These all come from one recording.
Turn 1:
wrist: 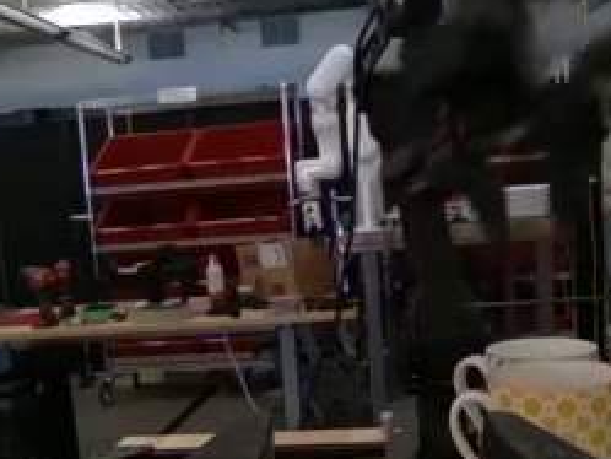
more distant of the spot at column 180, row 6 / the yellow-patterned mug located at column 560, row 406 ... spot at column 180, row 6
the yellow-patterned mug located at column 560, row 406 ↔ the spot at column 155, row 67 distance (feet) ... 16.5
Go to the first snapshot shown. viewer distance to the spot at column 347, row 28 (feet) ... 17.4
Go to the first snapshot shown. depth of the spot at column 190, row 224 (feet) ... 12.8
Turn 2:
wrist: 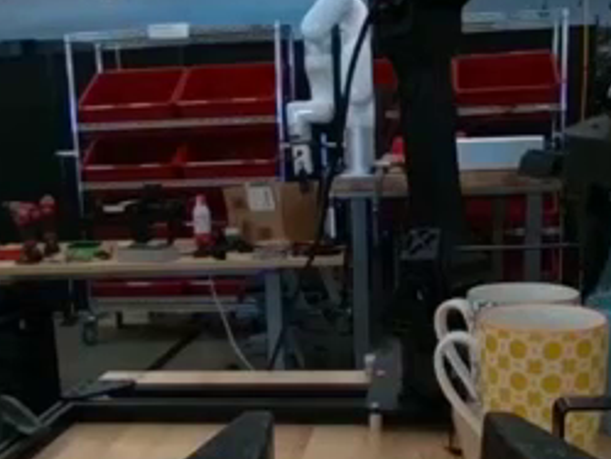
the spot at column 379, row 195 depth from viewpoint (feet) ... 7.9
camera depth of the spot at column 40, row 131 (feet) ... 14.3
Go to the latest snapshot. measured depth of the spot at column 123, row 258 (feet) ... 9.0
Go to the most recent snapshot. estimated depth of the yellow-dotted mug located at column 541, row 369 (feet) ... 1.7
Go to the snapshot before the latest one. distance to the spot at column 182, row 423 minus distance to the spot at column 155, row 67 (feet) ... -6.6
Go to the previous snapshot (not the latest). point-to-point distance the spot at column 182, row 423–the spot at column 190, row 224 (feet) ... 3.4
